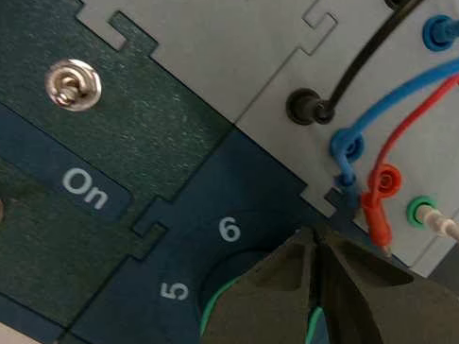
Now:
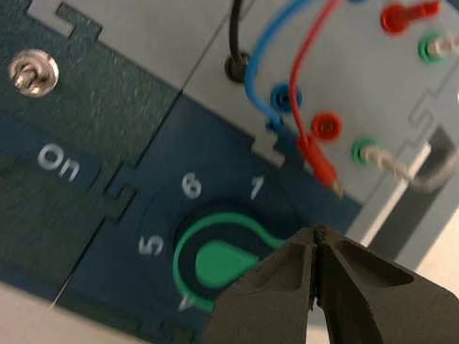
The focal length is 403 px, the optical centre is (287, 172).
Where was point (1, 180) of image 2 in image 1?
[15, 203]
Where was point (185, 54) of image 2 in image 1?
[245, 84]
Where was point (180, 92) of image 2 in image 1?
[233, 125]
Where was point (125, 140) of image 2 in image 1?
[163, 172]
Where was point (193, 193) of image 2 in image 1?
[230, 238]
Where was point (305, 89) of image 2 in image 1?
[371, 140]
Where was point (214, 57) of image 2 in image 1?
[276, 92]
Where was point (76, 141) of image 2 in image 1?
[108, 166]
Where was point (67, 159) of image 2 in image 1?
[95, 185]
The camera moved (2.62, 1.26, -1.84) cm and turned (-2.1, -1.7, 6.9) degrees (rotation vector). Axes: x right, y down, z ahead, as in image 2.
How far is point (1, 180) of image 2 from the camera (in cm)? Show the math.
In image 1: (15, 203)
Lens distortion: small
With the camera's turn undone = (15, 203) rotated by (2.1, 1.7, -6.9) degrees = (38, 219)
Shift in y = 219 - 180 = 39 px
Pixels from centre = 219 - 172 = 47 px
Depth = (focal length × move down - pixels from centre × move ahead) / shift = (403 × 1.26 - 47 × (-1.84)) / 39 = (507.78 - (-86.48)) / 39 = 594.26 / 39 = 15.2 cm
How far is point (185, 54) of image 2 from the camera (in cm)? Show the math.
In image 1: (245, 84)
Lens distortion: small
With the camera's turn undone = (245, 84) rotated by (2.1, 1.7, -6.9) degrees = (246, 74)
Shift in x = 246 - 185 = 61 px
Pixels from centre = 246 - 287 = -41 px
Depth = (focal length × move right - pixels from centre × move ahead) / shift = (403 × 2.62 - (-41) × (-1.84)) / 61 = (1055.86 - 75.44) / 61 = 980.42 / 61 = 16.1 cm
